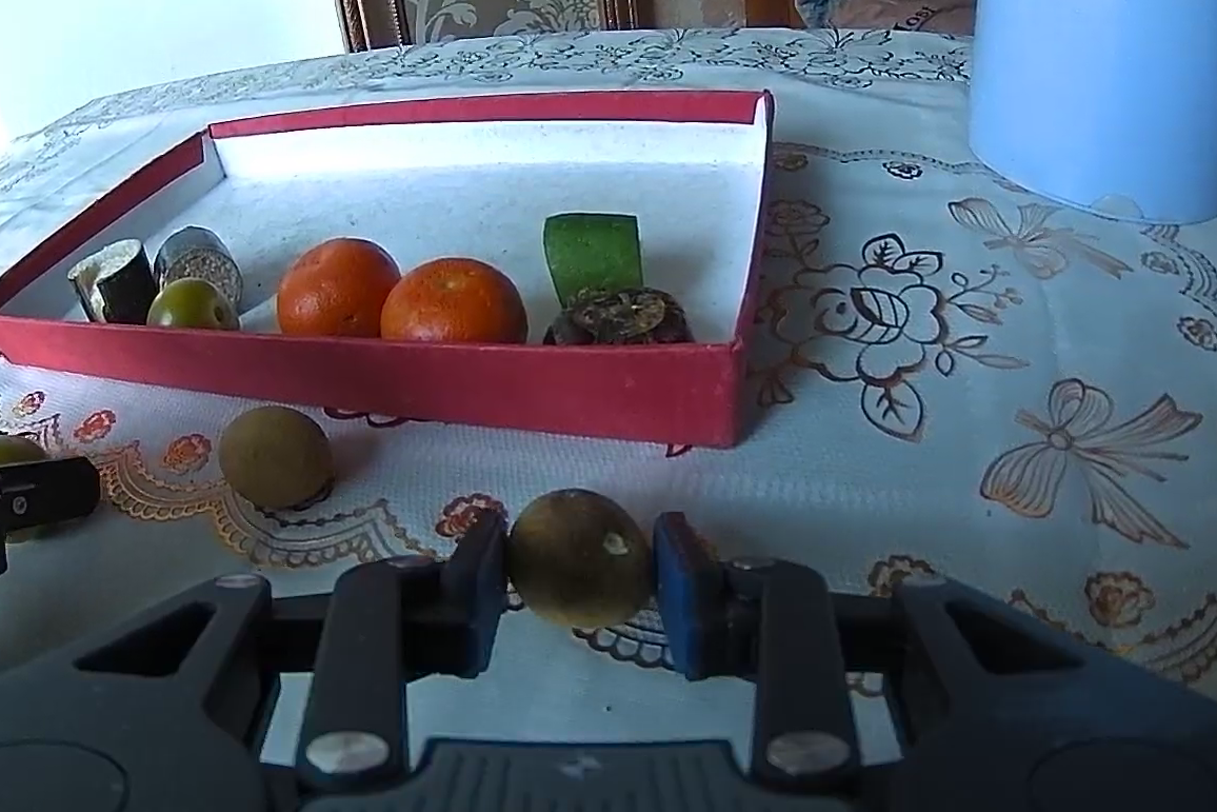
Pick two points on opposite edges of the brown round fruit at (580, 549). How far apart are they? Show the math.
True span ≈ 2.6 cm
Edge pixels: (580, 489), (580, 630)
Apparent span = 630 - 489 = 141 px
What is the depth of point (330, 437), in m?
0.225
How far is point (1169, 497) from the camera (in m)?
0.159
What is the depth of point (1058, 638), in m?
0.067
